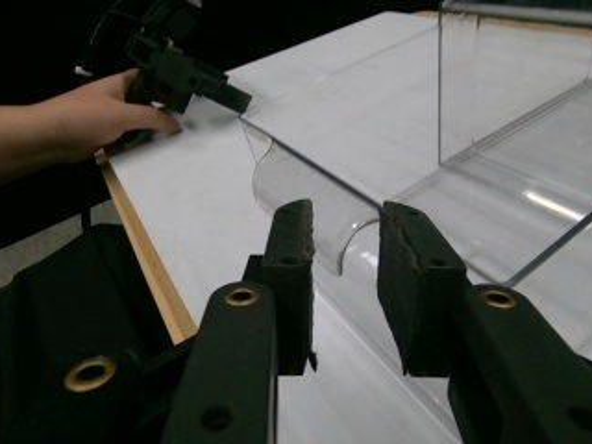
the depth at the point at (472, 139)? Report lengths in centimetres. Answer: Looks like 27.9 centimeters.
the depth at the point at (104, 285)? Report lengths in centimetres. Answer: Looks like 34.8 centimeters.
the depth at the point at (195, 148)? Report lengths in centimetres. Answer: Looks like 40.6 centimeters.
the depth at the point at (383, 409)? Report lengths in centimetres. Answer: Looks like 17.3 centimeters.
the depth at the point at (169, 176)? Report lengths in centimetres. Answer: Looks like 37.2 centimeters.
